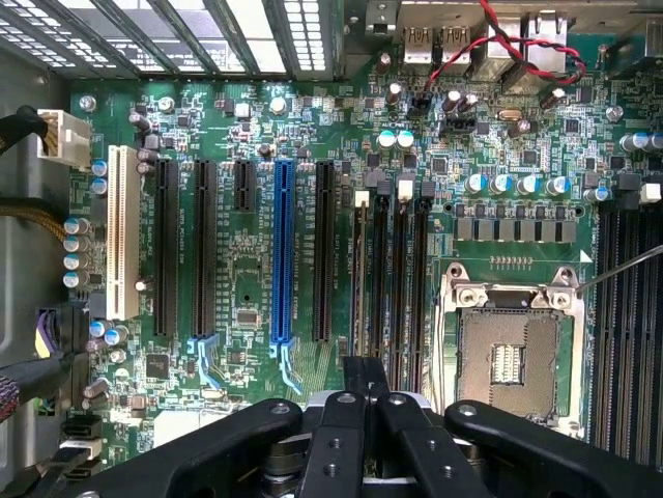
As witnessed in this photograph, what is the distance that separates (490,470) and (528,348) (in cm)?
12.4

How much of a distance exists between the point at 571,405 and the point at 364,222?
14.4 centimetres

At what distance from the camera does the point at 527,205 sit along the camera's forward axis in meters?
0.207

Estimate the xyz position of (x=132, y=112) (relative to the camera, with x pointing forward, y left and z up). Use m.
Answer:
(0.212, 0.104, 0.074)

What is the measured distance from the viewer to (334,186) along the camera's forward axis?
0.203 meters

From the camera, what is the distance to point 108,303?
0.653 feet

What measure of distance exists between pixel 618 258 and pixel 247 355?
19.7cm

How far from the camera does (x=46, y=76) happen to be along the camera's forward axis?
0.204 meters

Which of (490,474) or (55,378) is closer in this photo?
(490,474)

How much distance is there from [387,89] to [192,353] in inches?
6.71

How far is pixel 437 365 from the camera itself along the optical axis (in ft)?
0.687

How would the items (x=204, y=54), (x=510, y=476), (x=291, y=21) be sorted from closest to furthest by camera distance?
(x=510, y=476) < (x=291, y=21) < (x=204, y=54)

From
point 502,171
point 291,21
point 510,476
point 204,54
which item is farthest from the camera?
point 502,171

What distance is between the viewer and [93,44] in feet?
0.577

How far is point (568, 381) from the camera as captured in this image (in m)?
0.209

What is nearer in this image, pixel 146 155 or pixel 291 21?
pixel 291 21

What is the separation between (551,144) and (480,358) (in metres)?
0.115

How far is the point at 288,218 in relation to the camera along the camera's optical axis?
20.2 cm

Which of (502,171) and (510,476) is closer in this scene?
(510,476)

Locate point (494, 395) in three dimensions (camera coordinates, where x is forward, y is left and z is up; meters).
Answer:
(0.208, -0.084, -0.073)

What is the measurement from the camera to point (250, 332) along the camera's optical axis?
214 millimetres

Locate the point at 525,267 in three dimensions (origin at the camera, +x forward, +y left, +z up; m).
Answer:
(0.208, -0.100, -0.007)

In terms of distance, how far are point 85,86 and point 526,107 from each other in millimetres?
229
